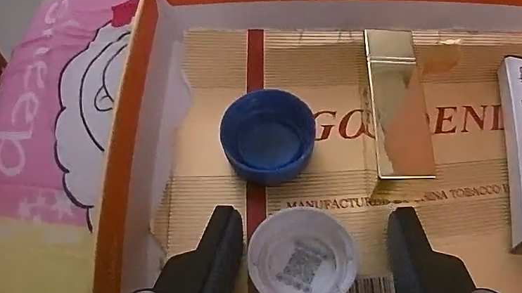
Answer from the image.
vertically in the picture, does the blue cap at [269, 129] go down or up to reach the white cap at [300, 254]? down
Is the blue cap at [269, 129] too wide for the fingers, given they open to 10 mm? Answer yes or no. yes
